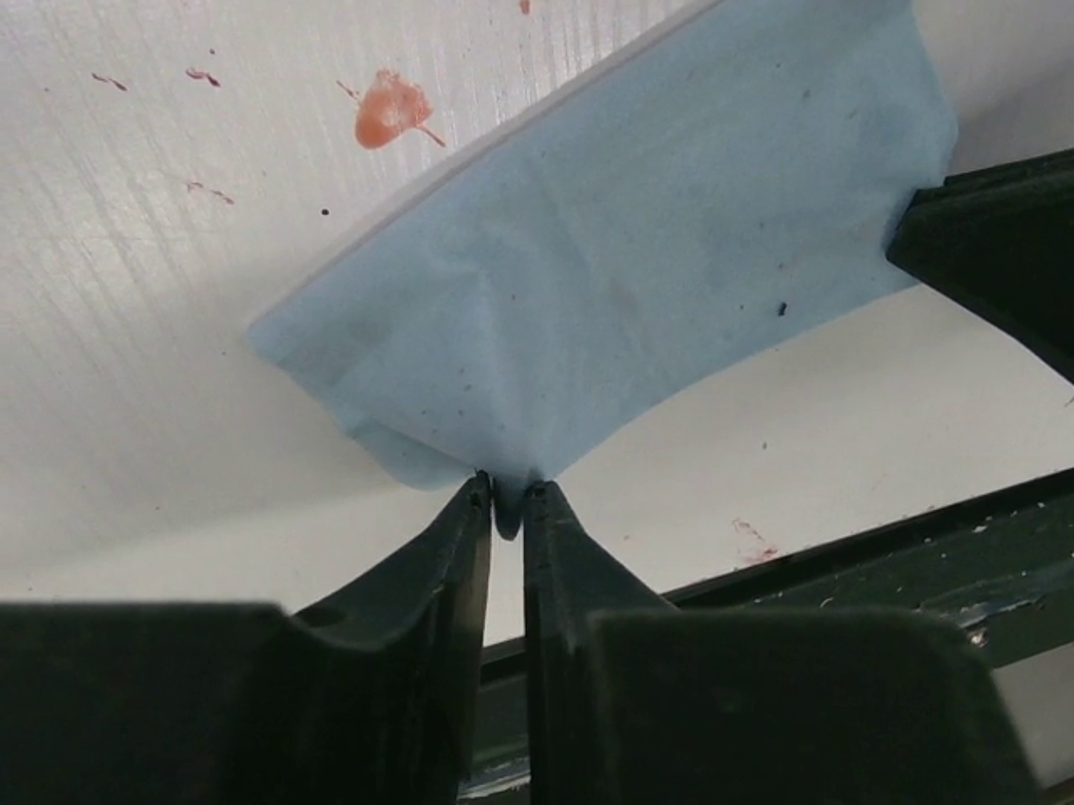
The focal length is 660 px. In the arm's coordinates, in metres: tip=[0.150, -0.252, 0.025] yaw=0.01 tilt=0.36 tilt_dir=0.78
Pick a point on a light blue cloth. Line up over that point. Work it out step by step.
Light blue cloth: at (698, 208)
Going straight down, the gripper lands at: (502, 460)
Gap right in the picture ≈ 0.043 m
Gap up in the picture ≈ 0.058 m
Picture right, in the arm's axes = (cos(yaw), sin(yaw)) = (cos(0.01), sin(0.01)) = (1.000, 0.010)
Picture up, in the arm's axes = (-sin(yaw), cos(yaw)) = (-0.010, 1.000)
Move = gap right × picture right + gap up × picture up = 0.043 × (1.000, 0.010) + 0.058 × (-0.010, 1.000) = (0.042, 0.058) m
Goal = tip + move = (0.150, -0.252) + (0.042, 0.058) = (0.192, -0.194) m
Distance to move = √(0.042² + 0.058²) = 0.072 m
Lined up to begin with (within 0.02 m)? 0.072 ≥ 0.02, so no
